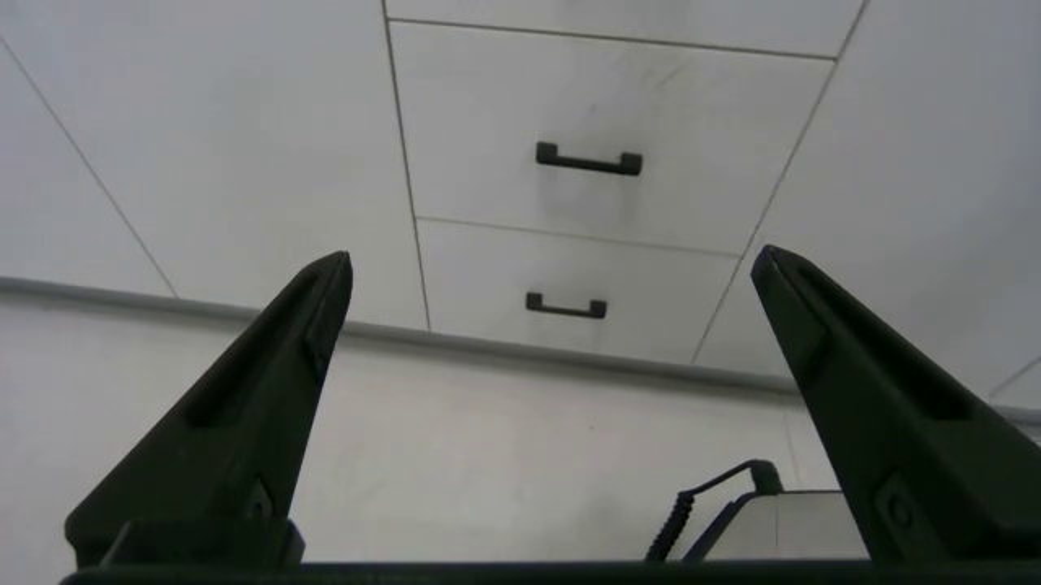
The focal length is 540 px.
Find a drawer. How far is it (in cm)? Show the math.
Pixel: (659, 285)
Edge pixels: (425, 276), (712, 311)
Span in pixels = √((712 − 425)² + (311 − 276)²) = 289 px
Real span ≈ 36.4 cm
Distance = focal length × real span / span in pixels = 540 × 36.4 / 289 = 68.0 cm
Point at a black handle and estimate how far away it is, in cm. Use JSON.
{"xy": [630, 161], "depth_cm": 51.4}
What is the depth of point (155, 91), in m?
0.550
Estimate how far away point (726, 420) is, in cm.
81.0
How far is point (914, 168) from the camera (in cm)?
49.8
